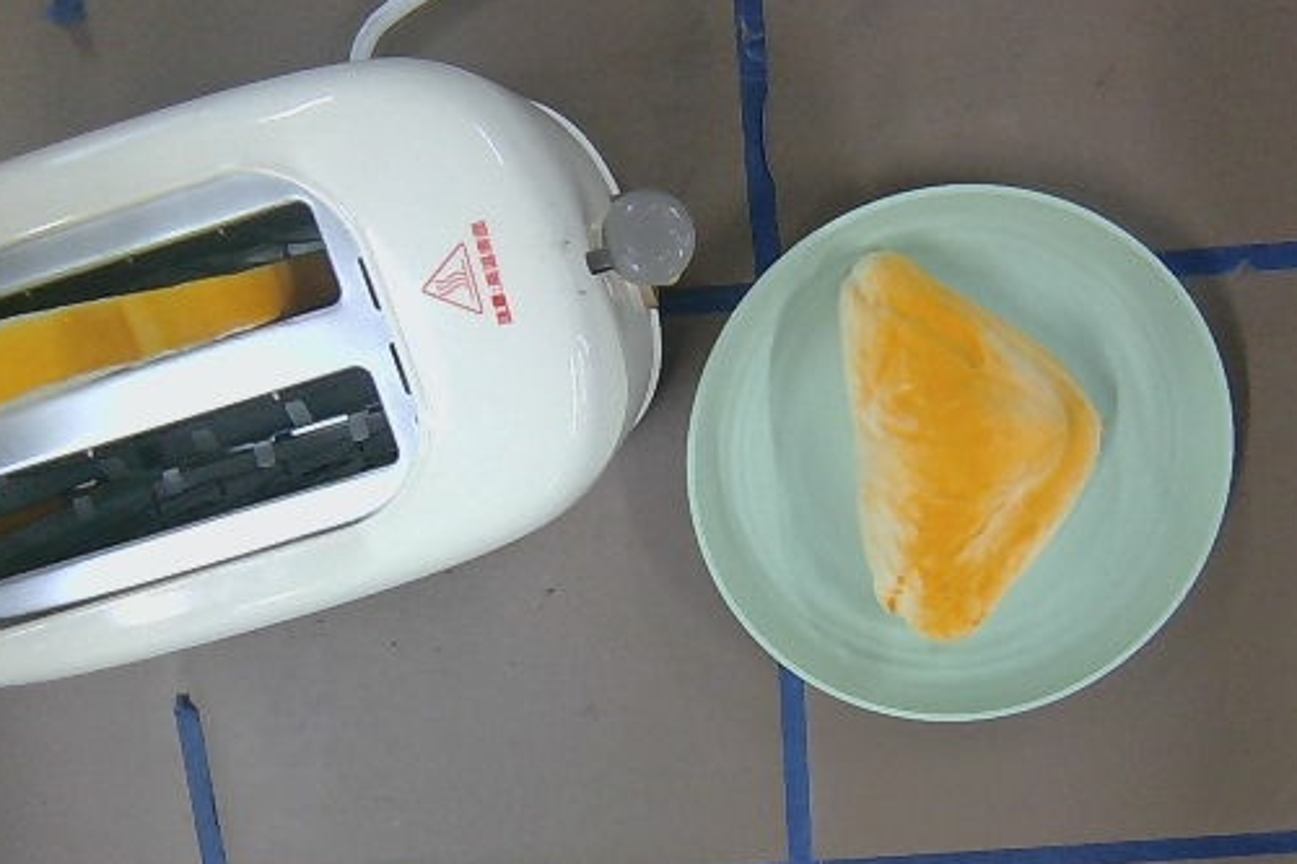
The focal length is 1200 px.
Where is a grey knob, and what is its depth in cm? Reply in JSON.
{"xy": [647, 227], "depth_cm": 31.1}
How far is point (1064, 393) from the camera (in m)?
0.424
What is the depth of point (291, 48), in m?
0.430
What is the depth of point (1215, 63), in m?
0.431
